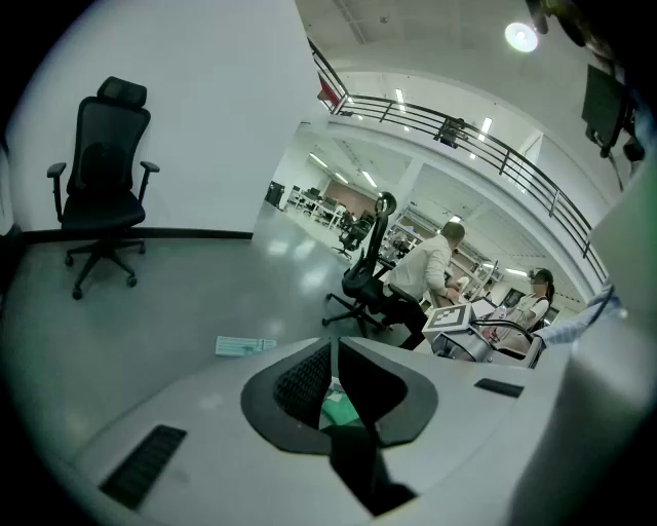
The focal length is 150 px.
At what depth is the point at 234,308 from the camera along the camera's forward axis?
0.975 m

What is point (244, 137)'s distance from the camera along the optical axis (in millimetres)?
1156

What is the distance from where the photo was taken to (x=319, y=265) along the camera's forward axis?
8.204 ft

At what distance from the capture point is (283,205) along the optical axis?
5.296 metres

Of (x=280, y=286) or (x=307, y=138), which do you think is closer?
(x=280, y=286)

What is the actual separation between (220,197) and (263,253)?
2.704 ft

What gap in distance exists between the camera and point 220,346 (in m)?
0.694

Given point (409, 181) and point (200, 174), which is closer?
point (200, 174)

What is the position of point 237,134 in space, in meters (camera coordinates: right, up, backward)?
(-0.875, 1.216, -1.085)

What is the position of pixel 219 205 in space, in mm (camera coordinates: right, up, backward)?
(-1184, 603, -1395)

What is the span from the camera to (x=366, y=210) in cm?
551.1

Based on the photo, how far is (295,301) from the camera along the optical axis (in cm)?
141.1

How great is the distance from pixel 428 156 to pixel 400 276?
268.5cm

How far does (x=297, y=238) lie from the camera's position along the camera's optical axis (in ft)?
10.163

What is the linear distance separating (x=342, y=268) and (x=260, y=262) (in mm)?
1615

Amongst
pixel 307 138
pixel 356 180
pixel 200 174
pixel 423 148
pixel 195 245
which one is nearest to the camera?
pixel 200 174

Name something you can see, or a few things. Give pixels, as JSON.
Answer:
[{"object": "black office chair", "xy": [102, 189]}]

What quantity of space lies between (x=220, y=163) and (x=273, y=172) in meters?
0.641
